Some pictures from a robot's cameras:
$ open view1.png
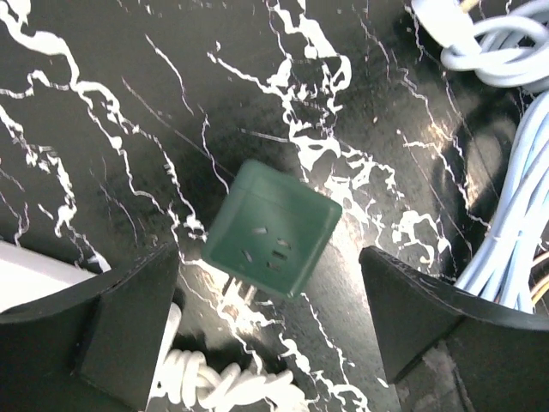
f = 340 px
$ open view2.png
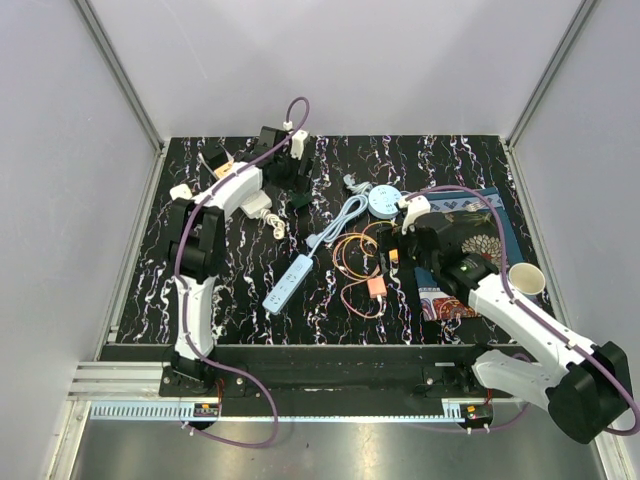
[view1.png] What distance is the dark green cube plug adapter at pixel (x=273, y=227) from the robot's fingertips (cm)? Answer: 1.6 centimetres
